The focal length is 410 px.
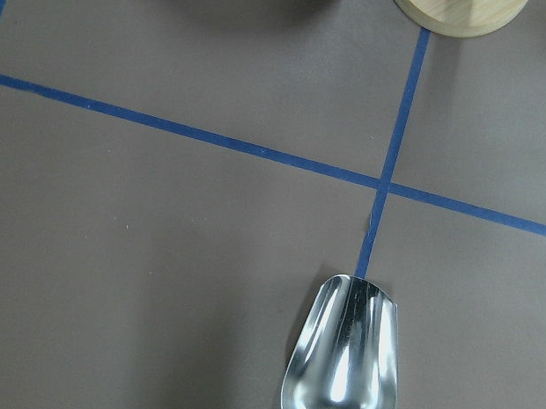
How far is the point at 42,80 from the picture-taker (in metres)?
0.386

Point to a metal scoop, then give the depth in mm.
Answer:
(343, 359), 351 mm

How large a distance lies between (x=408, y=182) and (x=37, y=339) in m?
0.371

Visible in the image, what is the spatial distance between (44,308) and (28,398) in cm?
8.2

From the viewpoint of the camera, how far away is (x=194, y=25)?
39.0 cm

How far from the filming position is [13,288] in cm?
37.5

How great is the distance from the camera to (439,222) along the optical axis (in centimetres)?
38.2

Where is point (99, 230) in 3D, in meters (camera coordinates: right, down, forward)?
(-0.161, 0.024, 0.379)

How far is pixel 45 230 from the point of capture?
0.378 m

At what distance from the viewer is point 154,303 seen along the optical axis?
376 mm

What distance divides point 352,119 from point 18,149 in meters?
0.316

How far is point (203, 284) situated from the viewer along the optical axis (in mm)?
377

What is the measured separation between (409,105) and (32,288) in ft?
1.283

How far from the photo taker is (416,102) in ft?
1.273

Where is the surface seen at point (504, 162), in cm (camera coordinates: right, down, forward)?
(22.1, -4.0, 38.6)
